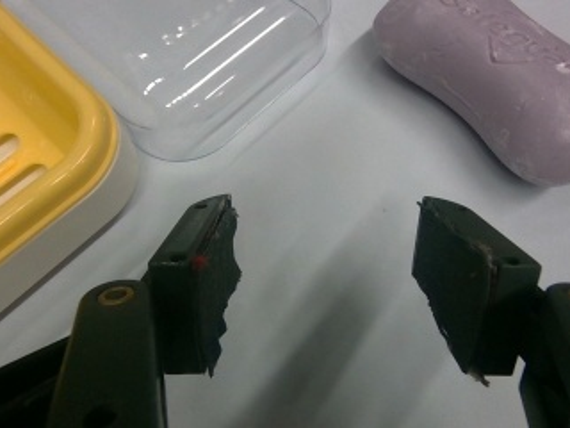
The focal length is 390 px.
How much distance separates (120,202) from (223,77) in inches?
2.66

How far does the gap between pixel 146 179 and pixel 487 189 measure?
124 mm

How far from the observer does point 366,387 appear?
117 mm

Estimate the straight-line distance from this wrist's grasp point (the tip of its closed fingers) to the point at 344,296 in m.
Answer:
0.03

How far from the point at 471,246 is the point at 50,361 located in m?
0.08

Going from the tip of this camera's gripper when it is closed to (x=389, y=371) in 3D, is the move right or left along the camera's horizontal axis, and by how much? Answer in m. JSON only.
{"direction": "right", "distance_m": 0.021}

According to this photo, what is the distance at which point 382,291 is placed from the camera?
5.01 inches

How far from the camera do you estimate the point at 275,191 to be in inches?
5.49

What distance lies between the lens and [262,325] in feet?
0.40

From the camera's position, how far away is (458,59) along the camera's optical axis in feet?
0.42

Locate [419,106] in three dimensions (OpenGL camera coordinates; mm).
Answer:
(54, 43, -154)

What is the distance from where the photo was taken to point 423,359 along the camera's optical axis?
0.12 metres

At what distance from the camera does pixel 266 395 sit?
0.380 ft

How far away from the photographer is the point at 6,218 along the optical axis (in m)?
0.10

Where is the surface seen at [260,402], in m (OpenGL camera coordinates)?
(-0.007, -0.056, -0.115)

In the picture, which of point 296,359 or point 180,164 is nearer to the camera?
point 296,359

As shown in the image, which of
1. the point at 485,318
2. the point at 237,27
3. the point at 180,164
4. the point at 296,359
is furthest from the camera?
the point at 237,27

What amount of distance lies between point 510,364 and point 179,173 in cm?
11.5

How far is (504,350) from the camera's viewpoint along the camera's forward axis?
0.07m

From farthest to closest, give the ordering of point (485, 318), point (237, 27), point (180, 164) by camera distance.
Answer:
point (237, 27)
point (180, 164)
point (485, 318)

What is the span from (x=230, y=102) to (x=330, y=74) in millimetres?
43

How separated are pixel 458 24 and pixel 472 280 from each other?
0.10 metres

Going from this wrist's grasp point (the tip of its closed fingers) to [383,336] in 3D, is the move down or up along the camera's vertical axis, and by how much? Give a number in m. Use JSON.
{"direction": "down", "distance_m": 0.031}

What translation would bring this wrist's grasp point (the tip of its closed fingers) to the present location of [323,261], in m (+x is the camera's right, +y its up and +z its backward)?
(0.002, -0.008, -0.017)

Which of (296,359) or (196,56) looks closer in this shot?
(296,359)

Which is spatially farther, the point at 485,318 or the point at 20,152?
the point at 20,152

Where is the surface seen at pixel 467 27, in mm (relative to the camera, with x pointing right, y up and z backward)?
(62, 63, -129)
